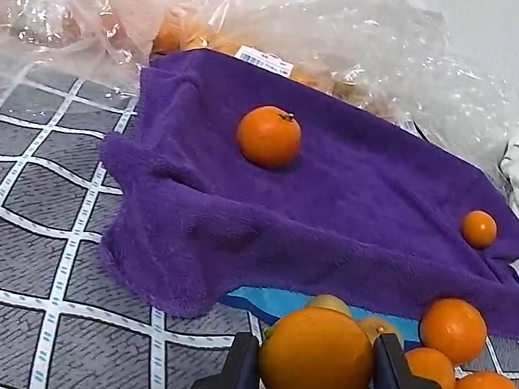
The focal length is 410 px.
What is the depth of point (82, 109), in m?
0.217
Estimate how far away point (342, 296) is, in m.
0.204
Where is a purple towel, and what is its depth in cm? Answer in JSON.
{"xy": [360, 222], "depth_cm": 27.6}
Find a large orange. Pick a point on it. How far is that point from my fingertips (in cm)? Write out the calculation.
Where the fingertips would meet: at (314, 346), depth ≈ 13.1 cm
Large orange: at (316, 356), depth ≈ 10.8 cm
Forward = object depth - fingertip depth = 10.8 - 13.1 = -2.3 cm
Right of the fingertips ≈ 0.1 cm
Down from the fingertips ≈ -0.3 cm
Straight-line distance = sqrt(forward^2 + right^2 + down^2) = sqrt((-2.3)^2 + 0.1^2 + (-0.3)^2) = 2.3 cm
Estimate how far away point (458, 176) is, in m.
0.409
